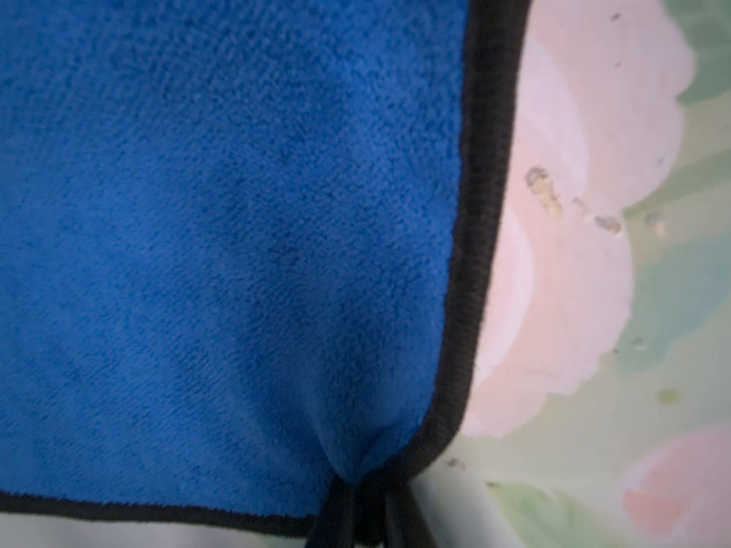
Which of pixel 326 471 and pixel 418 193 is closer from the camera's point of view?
pixel 418 193

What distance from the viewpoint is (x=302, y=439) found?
8.7cm

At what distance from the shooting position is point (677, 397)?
0.223 feet

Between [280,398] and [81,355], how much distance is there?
5.9 centimetres

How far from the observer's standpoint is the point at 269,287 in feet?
0.256

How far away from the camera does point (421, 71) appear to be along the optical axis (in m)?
0.062

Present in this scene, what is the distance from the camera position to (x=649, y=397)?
6.9 cm

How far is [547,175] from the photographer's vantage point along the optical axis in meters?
0.064

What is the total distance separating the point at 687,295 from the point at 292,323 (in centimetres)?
8.9

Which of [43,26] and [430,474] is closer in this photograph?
[43,26]

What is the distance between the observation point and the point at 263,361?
0.083 meters

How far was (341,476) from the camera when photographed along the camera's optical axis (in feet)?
0.263

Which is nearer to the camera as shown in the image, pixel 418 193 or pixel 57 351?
pixel 418 193

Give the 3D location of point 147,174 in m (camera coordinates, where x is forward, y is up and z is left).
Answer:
(0.072, 0.021, 0.050)

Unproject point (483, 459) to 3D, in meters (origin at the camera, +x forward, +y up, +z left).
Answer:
(0.083, -0.048, -0.033)

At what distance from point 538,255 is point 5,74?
4.73 inches

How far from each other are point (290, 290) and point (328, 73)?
0.150ft

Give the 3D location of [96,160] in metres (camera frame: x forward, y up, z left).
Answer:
(0.072, 0.024, 0.061)

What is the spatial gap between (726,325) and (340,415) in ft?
0.290

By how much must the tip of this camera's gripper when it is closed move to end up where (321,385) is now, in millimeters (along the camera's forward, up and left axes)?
(-12, 27, 14)

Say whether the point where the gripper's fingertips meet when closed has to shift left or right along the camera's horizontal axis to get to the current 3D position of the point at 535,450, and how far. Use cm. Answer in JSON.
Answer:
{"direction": "right", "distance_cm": 4.3}

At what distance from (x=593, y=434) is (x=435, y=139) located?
0.077 m

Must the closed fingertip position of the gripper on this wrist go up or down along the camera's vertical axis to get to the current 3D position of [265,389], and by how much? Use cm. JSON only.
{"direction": "up", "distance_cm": 2.4}

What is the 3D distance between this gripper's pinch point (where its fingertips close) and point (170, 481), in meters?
0.067

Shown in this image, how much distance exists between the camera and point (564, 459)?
0.077 meters
